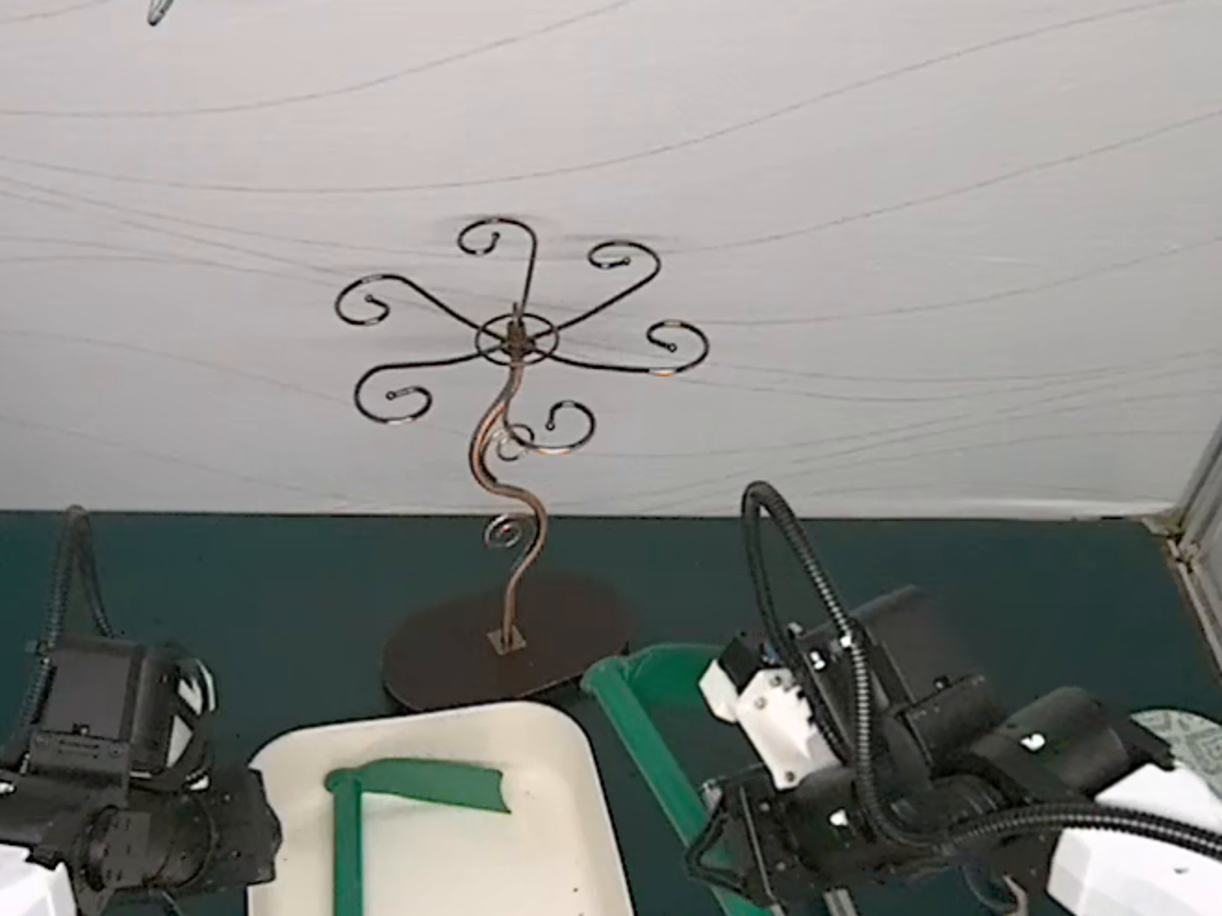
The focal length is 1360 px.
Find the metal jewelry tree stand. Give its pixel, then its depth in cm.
(512, 334), 90.9 cm
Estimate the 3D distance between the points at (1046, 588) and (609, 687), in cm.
54.4
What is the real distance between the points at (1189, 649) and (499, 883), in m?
0.64
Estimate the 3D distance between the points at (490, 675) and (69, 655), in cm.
50.4
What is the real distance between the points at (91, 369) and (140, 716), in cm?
55.7
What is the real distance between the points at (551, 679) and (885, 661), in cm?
49.7
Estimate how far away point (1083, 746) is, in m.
0.57
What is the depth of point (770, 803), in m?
0.71
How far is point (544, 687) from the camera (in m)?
1.10
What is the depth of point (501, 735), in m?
1.02
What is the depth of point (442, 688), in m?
1.10
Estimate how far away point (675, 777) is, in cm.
82.3
